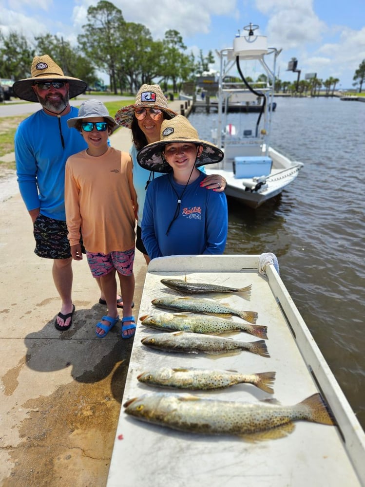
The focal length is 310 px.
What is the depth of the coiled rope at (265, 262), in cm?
268.4
